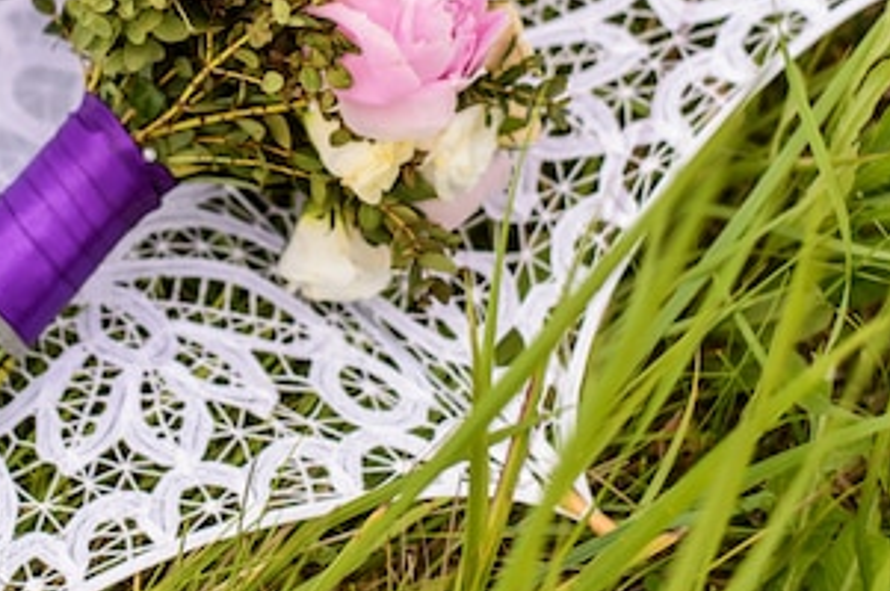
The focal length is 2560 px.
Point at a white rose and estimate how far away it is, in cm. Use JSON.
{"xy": [465, 166], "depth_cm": 100.1}
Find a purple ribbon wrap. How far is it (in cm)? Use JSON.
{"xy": [54, 226], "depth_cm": 101.1}
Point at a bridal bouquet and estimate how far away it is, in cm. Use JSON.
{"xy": [217, 54], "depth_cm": 97.7}
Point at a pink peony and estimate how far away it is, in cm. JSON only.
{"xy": [412, 31], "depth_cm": 95.2}
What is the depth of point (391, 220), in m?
1.011
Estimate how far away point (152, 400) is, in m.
1.045
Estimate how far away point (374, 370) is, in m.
1.056
